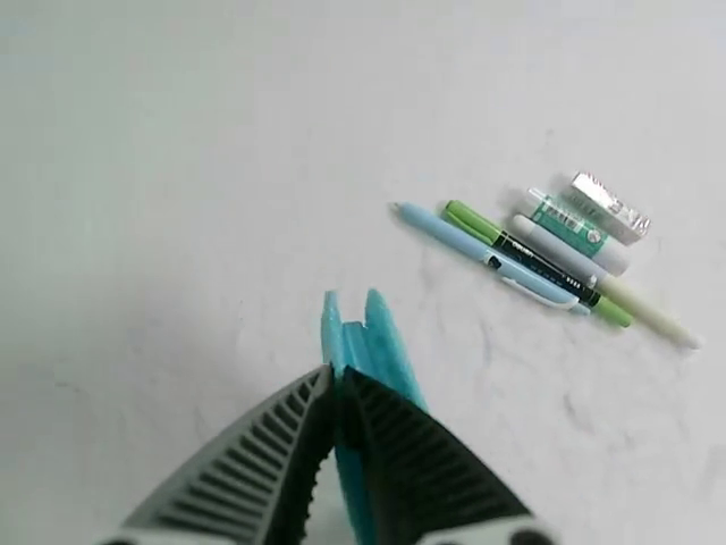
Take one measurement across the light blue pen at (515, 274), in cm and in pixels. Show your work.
True span ≈ 14.7 cm
Opposite edges: (394, 204), (583, 314)
Span in pixels = √((583 - 394)² + (314 - 204)²) = 219 px
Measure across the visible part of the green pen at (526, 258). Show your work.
True span ≈ 14.3 cm
Opposite edges: (446, 206), (627, 325)
Span in pixels = √((627 - 446)² + (325 - 206)²) = 217 px
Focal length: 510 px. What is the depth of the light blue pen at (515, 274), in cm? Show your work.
Distance = focal length · true span / span in pixels = 510 · 14.7 / 219 = 34.2 cm
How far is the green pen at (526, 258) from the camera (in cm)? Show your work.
Distance = focal length · true span / span in pixels = 510 · 14.3 / 217 = 33.6 cm
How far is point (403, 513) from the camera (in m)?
0.086
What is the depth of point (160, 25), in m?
0.379
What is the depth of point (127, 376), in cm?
30.9
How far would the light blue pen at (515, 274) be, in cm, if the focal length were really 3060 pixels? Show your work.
Distance = focal length · true span / span in pixels = 3060 · 14.7 / 219 = 205.4 cm
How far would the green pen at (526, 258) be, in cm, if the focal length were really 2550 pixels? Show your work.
Distance = focal length · true span / span in pixels = 2550 · 14.3 / 217 = 168.0 cm
